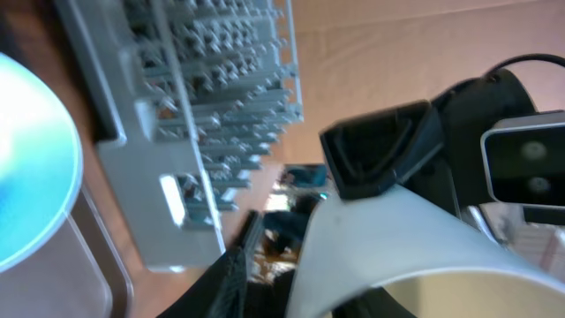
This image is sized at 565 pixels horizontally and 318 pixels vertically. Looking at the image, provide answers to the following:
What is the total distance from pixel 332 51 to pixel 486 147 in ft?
2.263

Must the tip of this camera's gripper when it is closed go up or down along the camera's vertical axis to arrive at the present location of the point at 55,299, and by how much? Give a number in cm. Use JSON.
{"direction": "down", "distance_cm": 7.7}

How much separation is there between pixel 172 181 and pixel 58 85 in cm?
12.0

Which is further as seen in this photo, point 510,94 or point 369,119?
point 510,94

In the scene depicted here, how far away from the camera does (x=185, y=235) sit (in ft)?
0.975

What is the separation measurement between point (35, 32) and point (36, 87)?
0.260 ft

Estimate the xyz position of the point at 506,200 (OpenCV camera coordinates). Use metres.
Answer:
(0.120, 0.022, 0.154)

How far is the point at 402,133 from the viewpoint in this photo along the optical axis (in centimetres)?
12.7

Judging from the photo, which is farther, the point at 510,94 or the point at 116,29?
the point at 116,29

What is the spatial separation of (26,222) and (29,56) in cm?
12.3

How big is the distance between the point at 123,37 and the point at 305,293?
23.8cm

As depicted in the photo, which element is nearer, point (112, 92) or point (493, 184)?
point (493, 184)

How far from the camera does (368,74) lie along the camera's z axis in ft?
2.608

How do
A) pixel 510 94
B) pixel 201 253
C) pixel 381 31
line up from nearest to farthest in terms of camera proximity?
1. pixel 510 94
2. pixel 201 253
3. pixel 381 31

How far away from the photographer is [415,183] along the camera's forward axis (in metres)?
0.165

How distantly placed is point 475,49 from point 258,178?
0.649 meters

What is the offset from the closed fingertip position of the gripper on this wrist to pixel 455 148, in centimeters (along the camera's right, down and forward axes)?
(9.9, -4.0, 6.8)

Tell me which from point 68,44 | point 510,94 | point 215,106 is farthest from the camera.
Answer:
point 215,106

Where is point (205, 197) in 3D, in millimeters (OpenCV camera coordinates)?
(-76, 36, 273)

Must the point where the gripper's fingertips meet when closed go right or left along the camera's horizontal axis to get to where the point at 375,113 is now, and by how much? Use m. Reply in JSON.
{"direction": "right", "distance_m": 0.052}

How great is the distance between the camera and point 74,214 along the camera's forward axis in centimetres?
24.1

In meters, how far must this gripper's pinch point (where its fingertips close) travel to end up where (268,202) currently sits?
0.679

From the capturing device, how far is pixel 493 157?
15.2 cm

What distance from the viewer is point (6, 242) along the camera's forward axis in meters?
0.164

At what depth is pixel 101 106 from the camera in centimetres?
25.1

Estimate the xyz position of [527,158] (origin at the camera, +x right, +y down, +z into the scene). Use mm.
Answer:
(122, -1, 143)

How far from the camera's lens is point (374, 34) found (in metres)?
0.751
